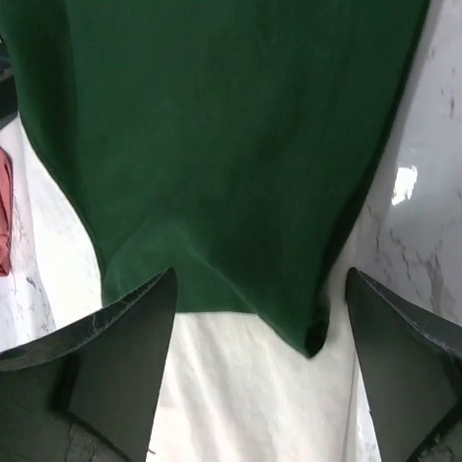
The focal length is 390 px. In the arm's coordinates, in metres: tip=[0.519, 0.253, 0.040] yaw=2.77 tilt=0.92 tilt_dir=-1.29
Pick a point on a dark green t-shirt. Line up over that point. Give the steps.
Dark green t-shirt: at (210, 126)
Where the gripper would land: (285, 270)
Offset right in the picture ≈ -0.040 m
Offset up in the picture ≈ 0.061 m
Picture right, in the arm's axes = (cos(yaw), sin(yaw)) = (cos(2.77), sin(2.77)) = (-0.932, 0.363)
Picture up, in the arm's axes = (-sin(yaw), cos(yaw)) = (-0.363, -0.932)
Move = offset right × picture right + offset up × picture up = -0.040 × (-0.932, 0.363) + 0.061 × (-0.363, -0.932) = (0.015, -0.071) m
Goal = tip + move = (0.519, 0.253) + (0.015, -0.071) = (0.534, 0.182) m
Length of the move = √(0.015² + (-0.071)²) = 0.073 m
Lined up before moving (within 0.02 m)? 0.073 ≥ 0.02, so no
